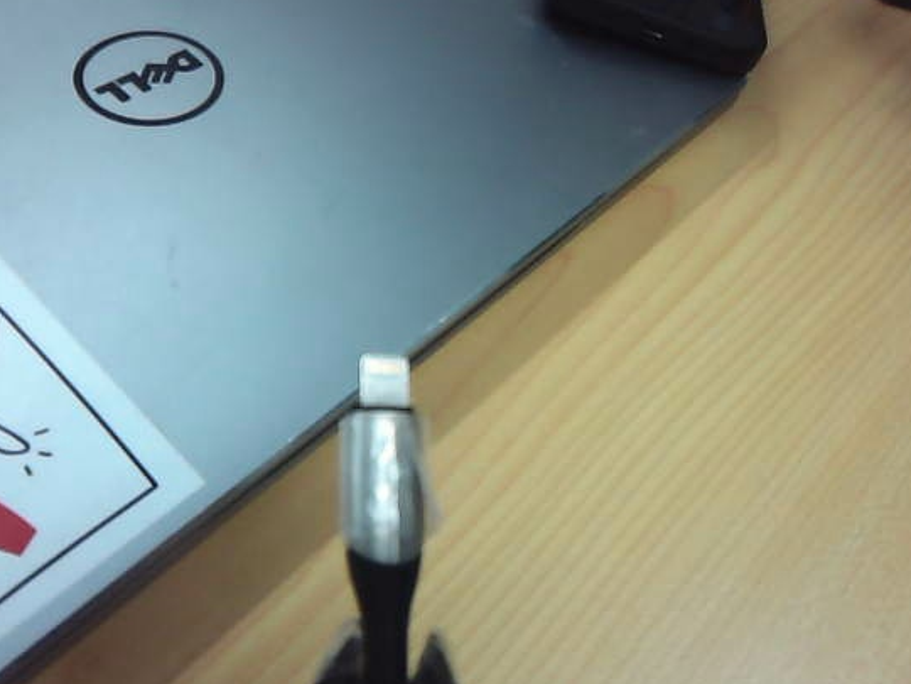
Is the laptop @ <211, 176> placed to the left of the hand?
Yes.
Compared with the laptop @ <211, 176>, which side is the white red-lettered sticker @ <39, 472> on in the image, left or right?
Left.
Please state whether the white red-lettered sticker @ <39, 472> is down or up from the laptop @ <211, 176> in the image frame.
Down.
